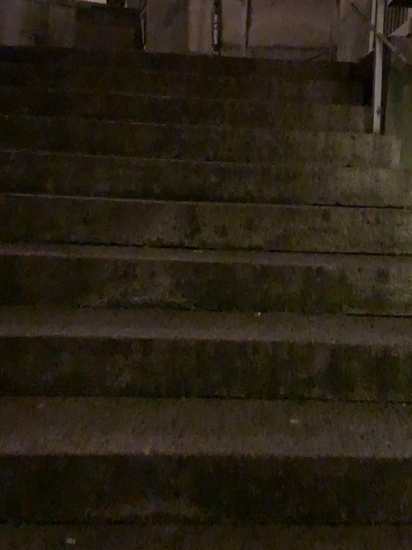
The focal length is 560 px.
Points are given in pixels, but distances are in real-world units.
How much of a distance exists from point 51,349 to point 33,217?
29.6 inches

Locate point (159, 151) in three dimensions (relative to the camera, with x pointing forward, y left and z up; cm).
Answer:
(252, 21, 55)

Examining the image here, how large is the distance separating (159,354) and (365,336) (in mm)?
588

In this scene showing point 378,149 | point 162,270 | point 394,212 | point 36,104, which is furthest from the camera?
point 36,104

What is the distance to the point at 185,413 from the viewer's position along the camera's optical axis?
4.55 ft

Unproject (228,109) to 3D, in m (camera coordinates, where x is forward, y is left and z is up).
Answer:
(2.96, -0.12, 0.87)

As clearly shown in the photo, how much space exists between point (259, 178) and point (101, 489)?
153 cm

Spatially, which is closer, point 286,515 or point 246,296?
point 286,515

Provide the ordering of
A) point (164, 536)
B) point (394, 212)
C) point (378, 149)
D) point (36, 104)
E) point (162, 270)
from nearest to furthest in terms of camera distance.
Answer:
point (164, 536) → point (162, 270) → point (394, 212) → point (378, 149) → point (36, 104)

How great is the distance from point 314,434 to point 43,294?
0.92 metres

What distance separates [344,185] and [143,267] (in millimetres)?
1043

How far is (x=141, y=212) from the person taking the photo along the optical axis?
2.12 metres

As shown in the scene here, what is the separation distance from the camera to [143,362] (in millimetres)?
1459

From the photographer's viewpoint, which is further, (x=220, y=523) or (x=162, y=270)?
(x=162, y=270)

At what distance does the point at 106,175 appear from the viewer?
232 cm

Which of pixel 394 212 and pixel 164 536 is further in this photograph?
pixel 394 212

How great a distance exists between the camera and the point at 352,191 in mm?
2316

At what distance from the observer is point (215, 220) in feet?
6.87

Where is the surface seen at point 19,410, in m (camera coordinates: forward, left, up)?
(1.36, 0.45, -0.33)

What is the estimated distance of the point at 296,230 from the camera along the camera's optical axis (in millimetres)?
2052

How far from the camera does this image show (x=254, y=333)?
1.54 metres

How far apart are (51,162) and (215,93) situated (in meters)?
1.15

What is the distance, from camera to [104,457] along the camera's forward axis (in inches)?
46.1
